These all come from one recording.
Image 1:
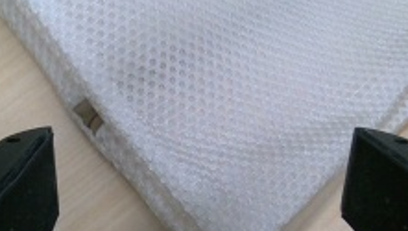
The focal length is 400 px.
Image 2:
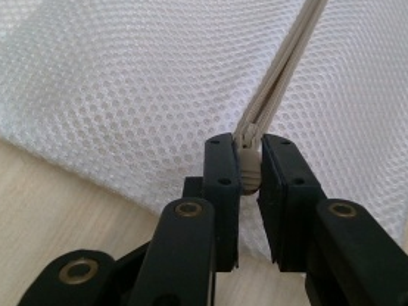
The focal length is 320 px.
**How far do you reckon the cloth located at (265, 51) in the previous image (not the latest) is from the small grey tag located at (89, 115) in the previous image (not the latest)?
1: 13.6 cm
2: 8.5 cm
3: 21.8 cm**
2

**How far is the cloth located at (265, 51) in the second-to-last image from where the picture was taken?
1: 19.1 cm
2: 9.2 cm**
1

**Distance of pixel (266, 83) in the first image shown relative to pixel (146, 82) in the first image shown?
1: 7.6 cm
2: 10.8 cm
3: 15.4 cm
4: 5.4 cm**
4

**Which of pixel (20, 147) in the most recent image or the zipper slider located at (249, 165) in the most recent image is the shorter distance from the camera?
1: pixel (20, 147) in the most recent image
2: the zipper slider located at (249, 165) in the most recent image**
2

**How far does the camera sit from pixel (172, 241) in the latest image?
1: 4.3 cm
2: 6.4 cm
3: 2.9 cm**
2

